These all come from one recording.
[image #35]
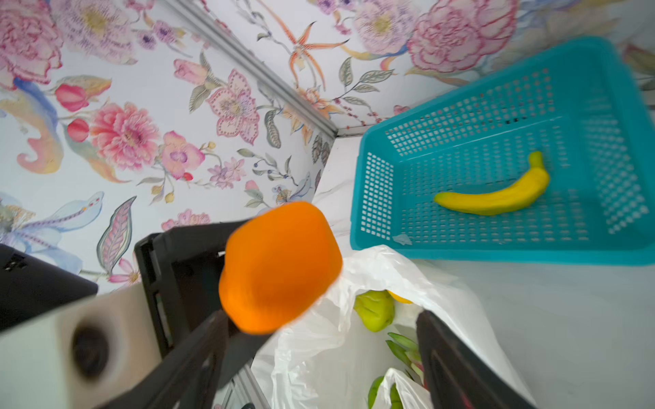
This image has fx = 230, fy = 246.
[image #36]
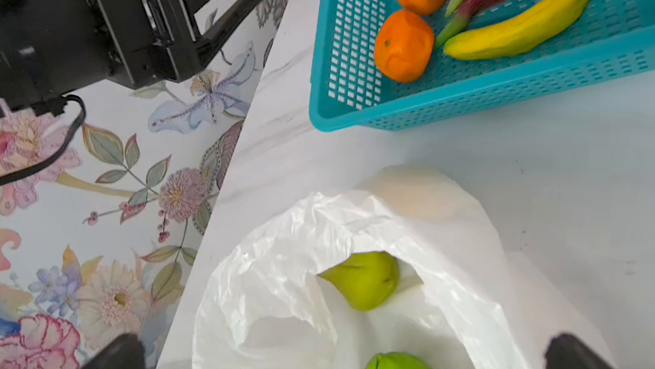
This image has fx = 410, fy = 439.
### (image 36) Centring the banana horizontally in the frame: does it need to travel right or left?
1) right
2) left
2

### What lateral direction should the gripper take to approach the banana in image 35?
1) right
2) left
1

